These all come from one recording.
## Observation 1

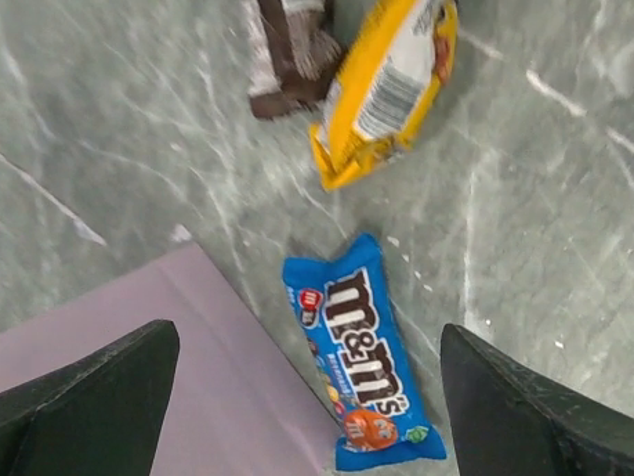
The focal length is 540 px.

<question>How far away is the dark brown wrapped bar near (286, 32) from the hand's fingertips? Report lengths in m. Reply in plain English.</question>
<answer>About 0.153 meters straight-line.</answer>
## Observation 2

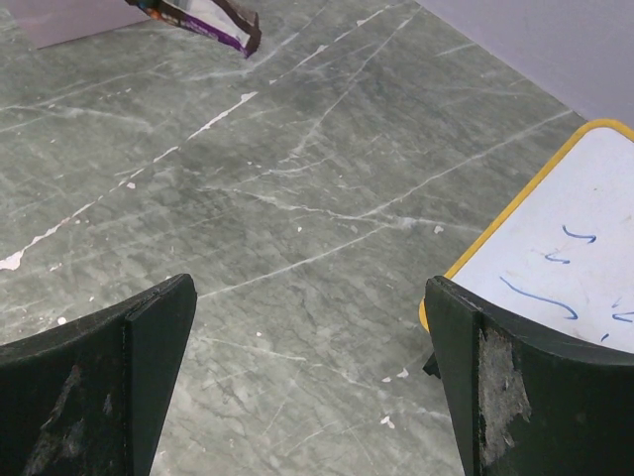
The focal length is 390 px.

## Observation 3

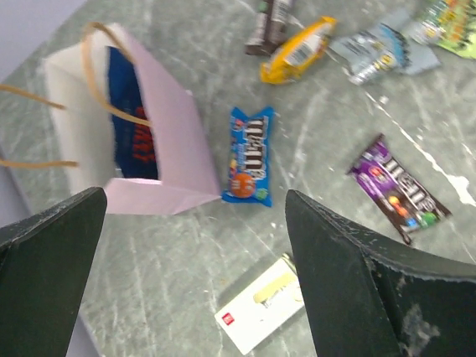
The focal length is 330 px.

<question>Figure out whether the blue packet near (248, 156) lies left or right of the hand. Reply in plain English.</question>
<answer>That's right.</answer>
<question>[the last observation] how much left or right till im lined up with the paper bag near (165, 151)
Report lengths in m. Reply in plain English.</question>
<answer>About 0.038 meters to the left.</answer>
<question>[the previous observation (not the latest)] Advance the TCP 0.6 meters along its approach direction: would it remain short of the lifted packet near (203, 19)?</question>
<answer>no</answer>
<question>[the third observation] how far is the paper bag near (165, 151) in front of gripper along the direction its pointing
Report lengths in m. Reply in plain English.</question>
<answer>0.106 meters more.</answer>
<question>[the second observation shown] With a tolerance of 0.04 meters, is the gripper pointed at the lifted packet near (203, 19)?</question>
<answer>no</answer>
